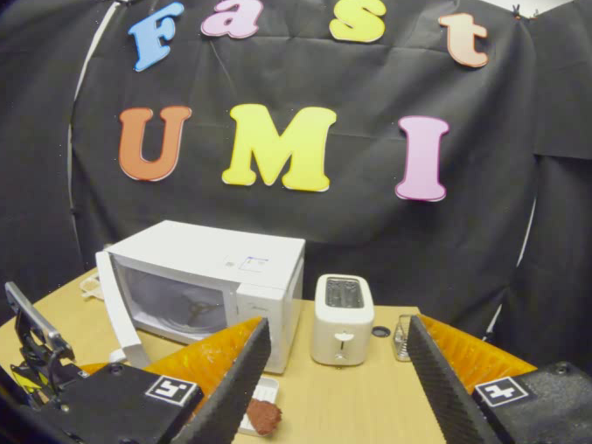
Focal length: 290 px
the spot at pixel (149, 198) behind the food at (264, 416) (depth) = 61.8 centimeters
the spot at pixel (543, 244) behind the microwave at (258, 268) (depth) = 15.1 centimeters
point-to-point distance the microwave at (258, 268)–the food at (264, 416) = 31.4 centimeters
lens-to-spot at pixel (437, 22) distance = 68.2 centimeters
the spot at pixel (219, 109) depth estimate = 88.2 centimeters
